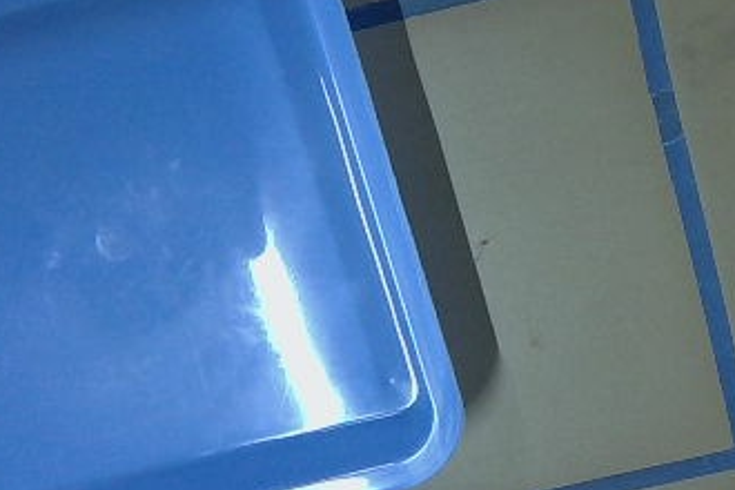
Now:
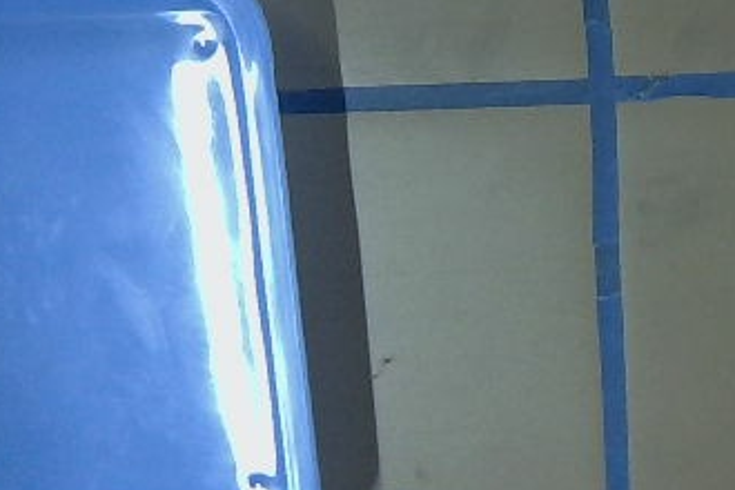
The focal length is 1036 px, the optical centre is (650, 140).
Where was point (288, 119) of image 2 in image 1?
[356, 32]
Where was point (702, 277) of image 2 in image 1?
out of view
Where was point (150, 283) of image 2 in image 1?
[258, 214]
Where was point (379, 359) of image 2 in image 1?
[477, 242]
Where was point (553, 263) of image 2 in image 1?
[617, 120]
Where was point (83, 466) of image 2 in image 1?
[228, 397]
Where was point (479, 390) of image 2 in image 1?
[573, 252]
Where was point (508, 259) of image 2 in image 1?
[576, 124]
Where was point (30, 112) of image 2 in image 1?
[120, 77]
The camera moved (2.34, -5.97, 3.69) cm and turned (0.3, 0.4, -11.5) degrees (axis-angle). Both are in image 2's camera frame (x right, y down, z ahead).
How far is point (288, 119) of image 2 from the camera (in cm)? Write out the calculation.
In image 1: (356, 32)
Lens distortion: small
Corrected for the turn = (356, 32) rotated by (-0.3, -0.4, 11.5) degrees = (375, -20)
Shift in y = -20 - 119 = -139 px
Pixels from centre = -20 - 140 = -160 px
Depth = (focal length * move down - pixels from centre * move ahead) / shift = (1036 * (-5.97) - (-160) * 3.69) / (-139) = (-6184.92 - (-590.4)) / (-139) = -5594.52 / (-139) = 40.2 cm
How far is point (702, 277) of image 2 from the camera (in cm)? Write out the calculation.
In image 1: out of view, so can't triangulate
Estimated depth ≈ 41.9 cm
